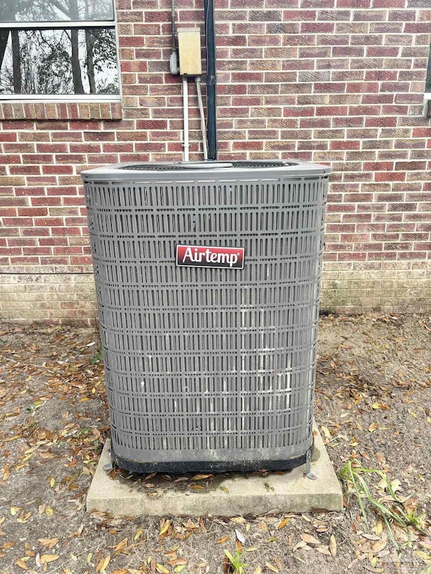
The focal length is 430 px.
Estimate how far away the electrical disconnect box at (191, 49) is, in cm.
349.6
